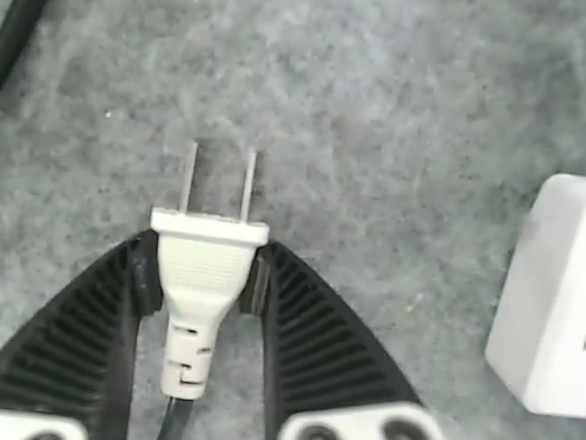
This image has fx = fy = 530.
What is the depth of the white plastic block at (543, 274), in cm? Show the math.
Actual span: about 4.8 cm
Endpoints: (543, 183), (543, 414)
Span in the image = 414 - 183 = 231 px
Distance = focal length * actual span / span in the image = 530 * 4.8 / 231 = 11.0 cm
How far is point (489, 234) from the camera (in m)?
0.117
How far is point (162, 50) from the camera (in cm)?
10.2
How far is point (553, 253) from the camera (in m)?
0.110
